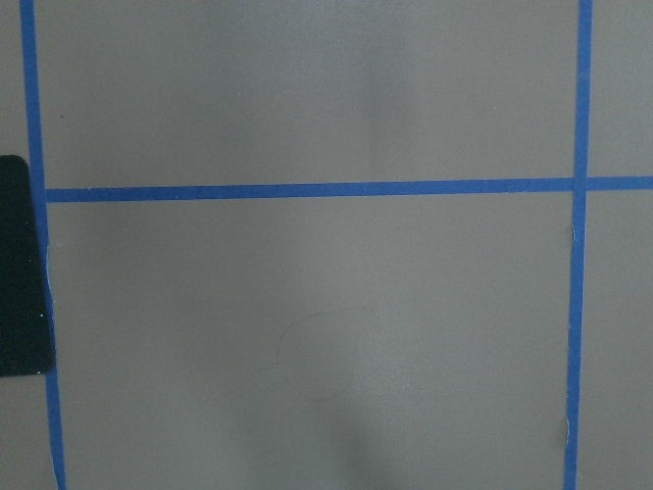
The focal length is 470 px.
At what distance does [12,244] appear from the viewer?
0.348 meters

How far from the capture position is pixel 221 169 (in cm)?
34.6

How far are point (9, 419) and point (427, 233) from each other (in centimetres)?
35.2

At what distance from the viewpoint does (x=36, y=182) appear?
1.128 ft

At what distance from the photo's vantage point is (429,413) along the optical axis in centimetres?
36.8

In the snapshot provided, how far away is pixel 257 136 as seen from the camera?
34.3 cm

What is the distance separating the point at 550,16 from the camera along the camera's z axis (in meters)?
0.337

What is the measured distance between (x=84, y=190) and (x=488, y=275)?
307 mm

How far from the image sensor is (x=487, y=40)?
1.111ft

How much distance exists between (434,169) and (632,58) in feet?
0.540

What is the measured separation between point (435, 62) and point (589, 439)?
316 mm

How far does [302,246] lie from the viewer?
1.157ft

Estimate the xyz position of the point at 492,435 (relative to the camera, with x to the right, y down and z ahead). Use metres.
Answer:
(0.131, 0.152, 0.371)

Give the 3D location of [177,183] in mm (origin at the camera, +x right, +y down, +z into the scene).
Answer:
(-110, -44, 346)

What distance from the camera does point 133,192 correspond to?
0.346 m

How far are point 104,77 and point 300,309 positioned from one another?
0.724ft

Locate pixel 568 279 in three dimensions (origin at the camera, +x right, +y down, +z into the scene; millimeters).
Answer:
(184, 27, 358)

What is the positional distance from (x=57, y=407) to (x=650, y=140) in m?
0.492
